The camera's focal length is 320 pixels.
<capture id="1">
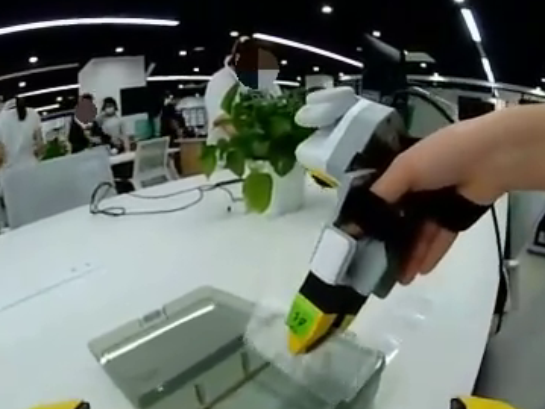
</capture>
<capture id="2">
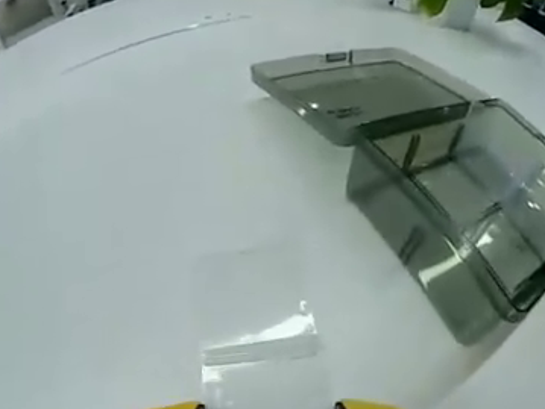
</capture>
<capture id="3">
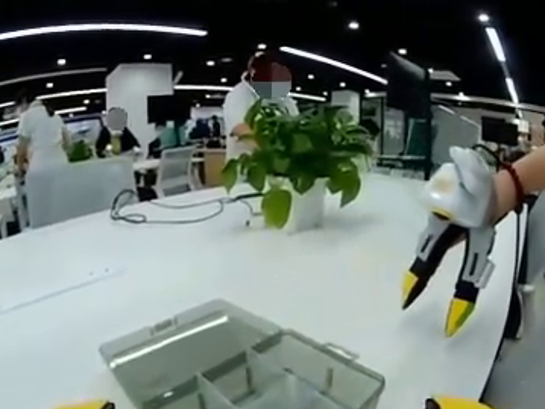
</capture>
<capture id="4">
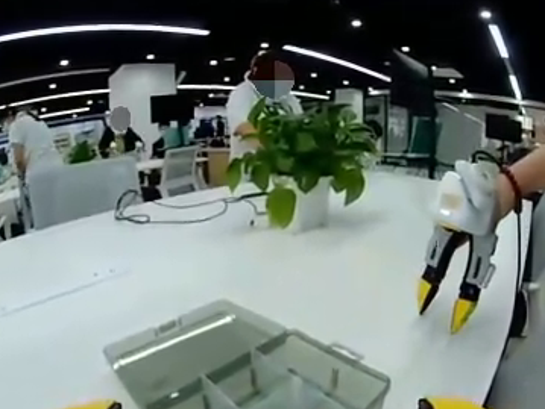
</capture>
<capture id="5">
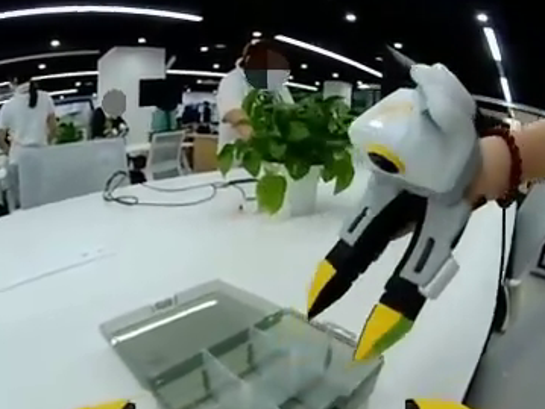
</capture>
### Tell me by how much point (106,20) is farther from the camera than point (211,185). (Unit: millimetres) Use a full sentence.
Taking point (211,185) as the reference, point (106,20) is farther away by 2850mm.

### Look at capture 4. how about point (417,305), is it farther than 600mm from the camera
No.

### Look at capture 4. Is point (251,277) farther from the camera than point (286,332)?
Yes.

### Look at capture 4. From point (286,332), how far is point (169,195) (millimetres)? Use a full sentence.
A straight line from point (286,332) to point (169,195) would be 2867mm long.

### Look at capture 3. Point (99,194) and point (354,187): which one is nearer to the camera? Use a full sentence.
Checking point (99,194) against point (354,187), the one with less depth is point (354,187).

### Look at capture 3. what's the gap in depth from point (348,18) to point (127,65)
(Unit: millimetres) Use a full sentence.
Point (127,65) sits deeper in the scene than point (348,18), by 812mm.

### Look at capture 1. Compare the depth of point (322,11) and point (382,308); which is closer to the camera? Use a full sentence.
Point (322,11) and point (382,308) differ in depth, and the closer of them is point (382,308).

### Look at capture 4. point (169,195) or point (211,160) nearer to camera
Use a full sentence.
Of point (211,160) and point (169,195), the one nearer the lens is point (169,195).

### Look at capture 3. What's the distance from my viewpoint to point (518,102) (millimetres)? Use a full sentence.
Seen from the camera, point (518,102) lies at a depth of 4536mm.

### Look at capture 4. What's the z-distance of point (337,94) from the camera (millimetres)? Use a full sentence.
Point (337,94) has a depth from the camera of 5678mm.

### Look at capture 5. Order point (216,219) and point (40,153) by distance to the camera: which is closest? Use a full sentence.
Between point (216,219) and point (40,153), the one that comes first in depth is point (216,219).

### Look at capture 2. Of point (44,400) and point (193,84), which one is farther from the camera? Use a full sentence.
For point (193,84) versus point (44,400), the deeper object is point (193,84).

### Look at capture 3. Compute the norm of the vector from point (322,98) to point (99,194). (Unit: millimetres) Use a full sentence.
The segment joining point (322,98) and point (99,194) has a length of 5224mm.

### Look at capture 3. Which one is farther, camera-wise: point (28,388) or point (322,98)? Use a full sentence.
Seen from the camera, of point (28,388) and point (322,98) the further one is point (322,98).

